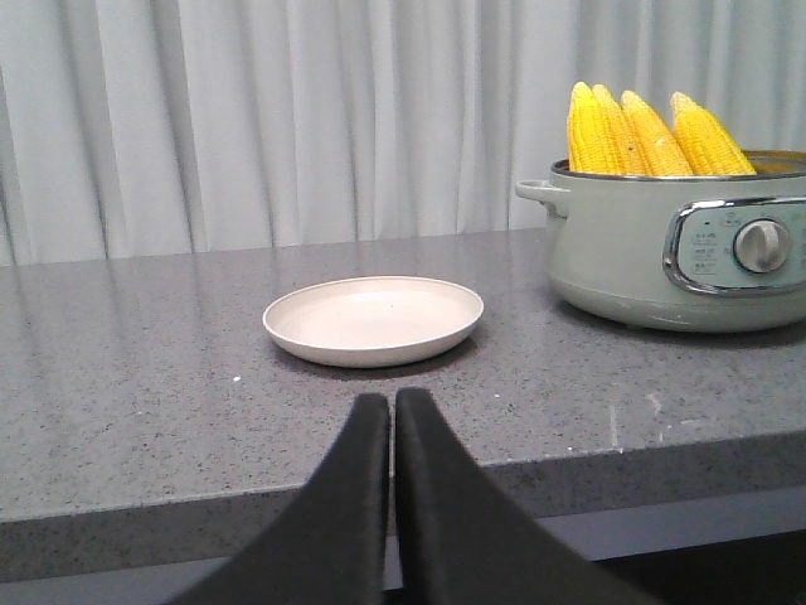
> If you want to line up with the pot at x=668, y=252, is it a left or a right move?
Going by the photo, right.
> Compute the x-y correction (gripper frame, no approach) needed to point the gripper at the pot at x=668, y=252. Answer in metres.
Move 0.219 m right and 0.089 m down.
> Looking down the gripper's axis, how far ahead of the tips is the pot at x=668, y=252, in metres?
0.352 m or so.
